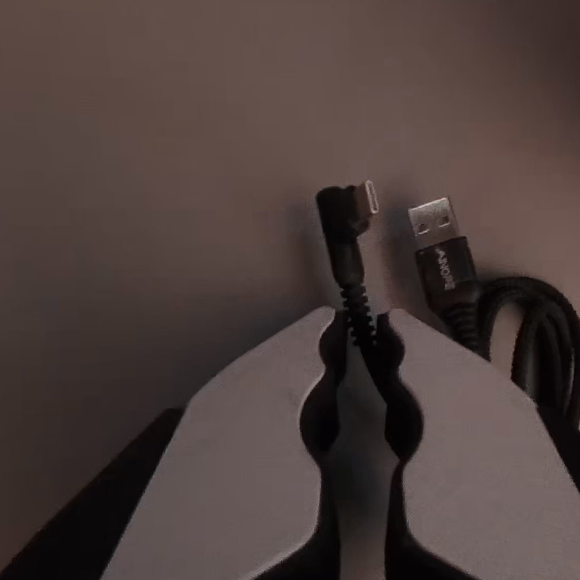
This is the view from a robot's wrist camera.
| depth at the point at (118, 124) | 0.167 metres |
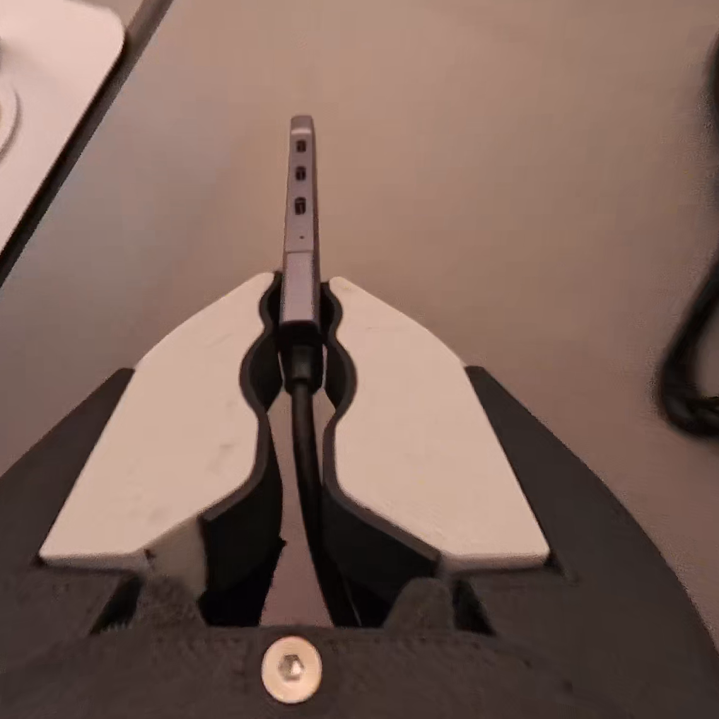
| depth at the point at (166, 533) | 0.066 metres |
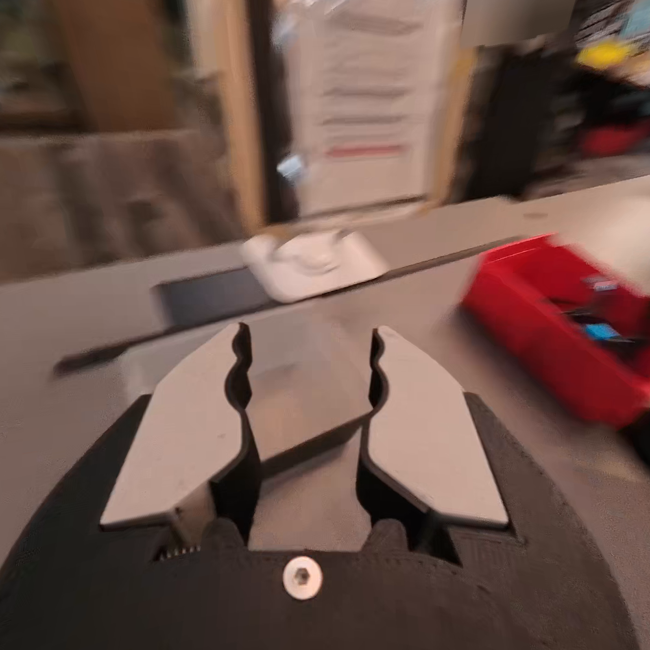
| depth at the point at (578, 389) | 0.471 metres |
